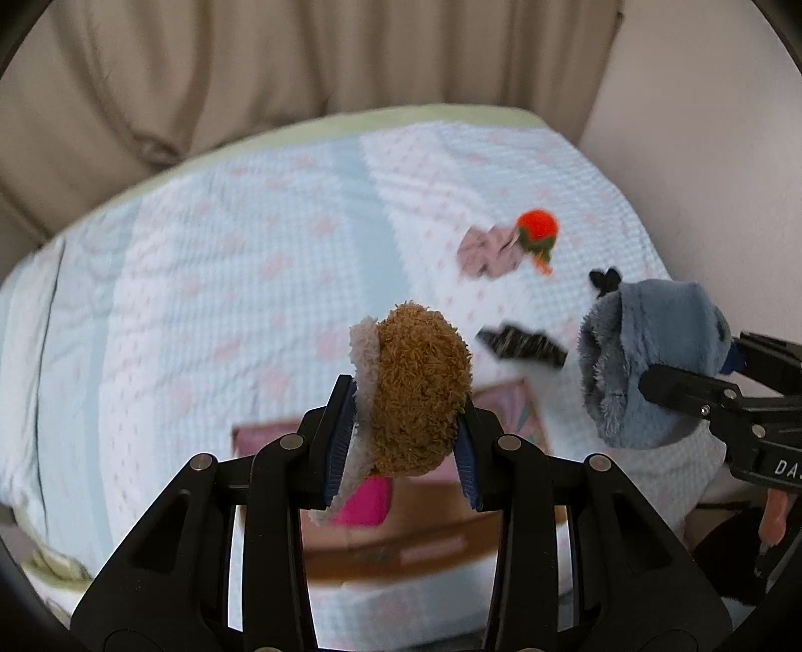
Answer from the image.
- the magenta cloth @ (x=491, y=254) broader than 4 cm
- Yes
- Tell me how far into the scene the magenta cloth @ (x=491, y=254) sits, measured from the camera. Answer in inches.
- The camera is 18.5 in from the magenta cloth @ (x=491, y=254).
